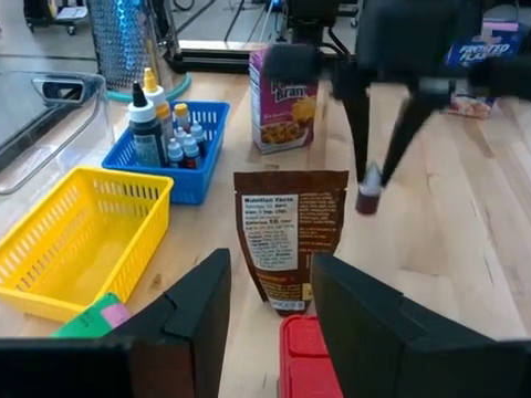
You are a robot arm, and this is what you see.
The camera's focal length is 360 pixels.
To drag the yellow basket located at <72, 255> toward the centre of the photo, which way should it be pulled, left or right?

right

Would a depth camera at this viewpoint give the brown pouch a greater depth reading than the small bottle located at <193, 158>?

no

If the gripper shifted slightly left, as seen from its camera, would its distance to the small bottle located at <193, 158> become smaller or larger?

smaller

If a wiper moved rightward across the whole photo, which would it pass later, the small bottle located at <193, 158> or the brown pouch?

the brown pouch

